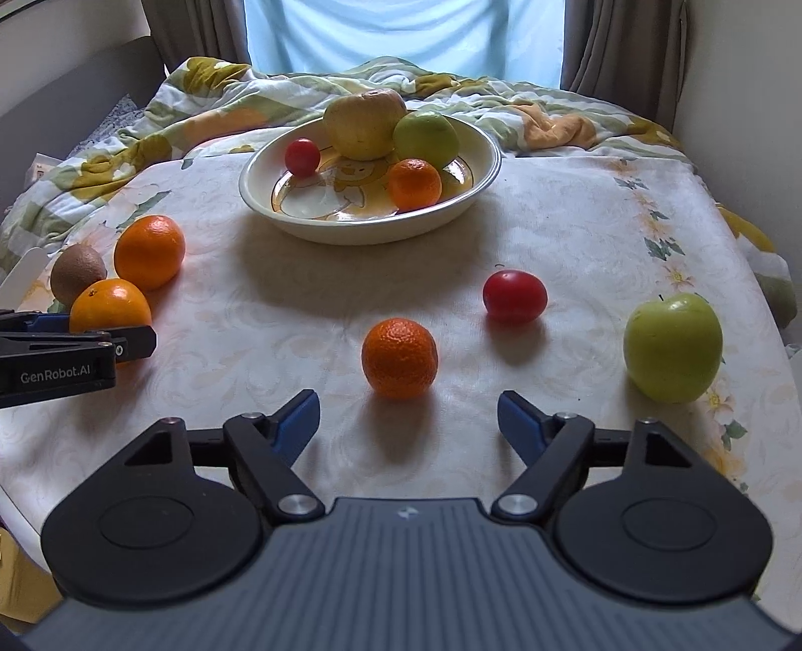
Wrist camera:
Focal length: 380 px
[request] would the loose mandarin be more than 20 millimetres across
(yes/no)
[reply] yes
